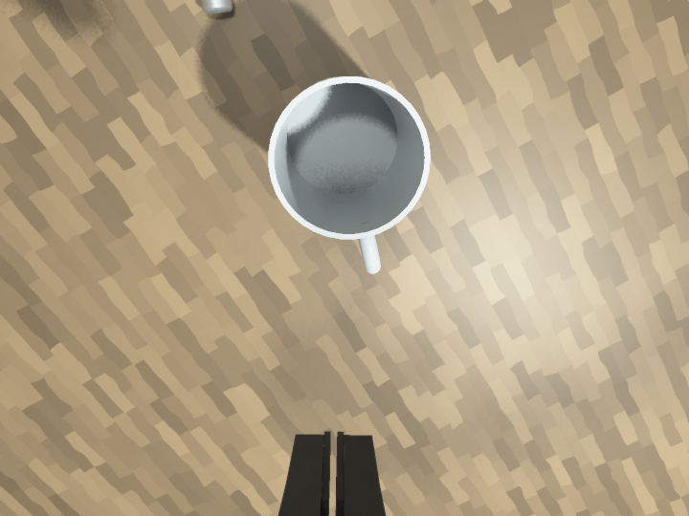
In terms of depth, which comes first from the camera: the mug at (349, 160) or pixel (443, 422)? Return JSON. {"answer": "mug at (349, 160)"}
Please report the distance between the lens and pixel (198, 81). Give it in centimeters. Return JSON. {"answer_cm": 34.1}
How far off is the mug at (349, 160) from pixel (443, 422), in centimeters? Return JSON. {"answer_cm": 24.1}
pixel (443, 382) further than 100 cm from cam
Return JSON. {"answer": false}
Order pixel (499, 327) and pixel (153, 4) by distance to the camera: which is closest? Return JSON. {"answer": "pixel (153, 4)"}
